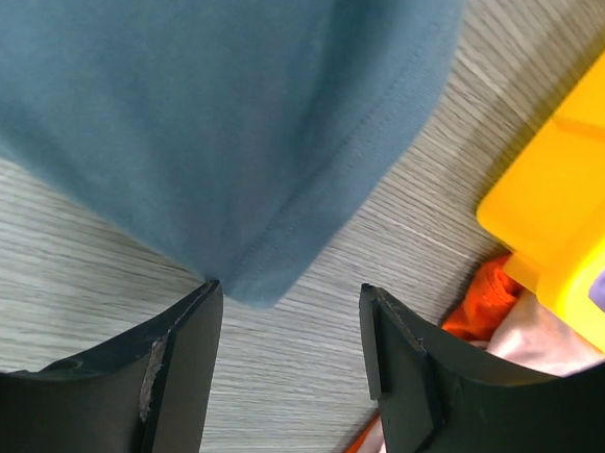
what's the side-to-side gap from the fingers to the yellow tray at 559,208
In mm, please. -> The side-to-side move that centers the gripper on the yellow tray at 559,208 is 99 millimeters right.
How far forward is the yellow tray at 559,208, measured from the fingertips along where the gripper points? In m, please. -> The forward distance from the fingertips along the gripper's pointing direction to the yellow tray at 559,208 is 0.025 meters.
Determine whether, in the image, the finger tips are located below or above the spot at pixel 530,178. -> In the image, the finger tips are below the spot at pixel 530,178.
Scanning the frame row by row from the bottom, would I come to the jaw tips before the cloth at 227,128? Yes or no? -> Yes.
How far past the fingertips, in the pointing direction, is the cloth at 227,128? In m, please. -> Looking down the gripper's axis, the fingertips are behind the cloth at 227,128 by 0.027 meters.
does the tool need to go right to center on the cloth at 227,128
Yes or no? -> no
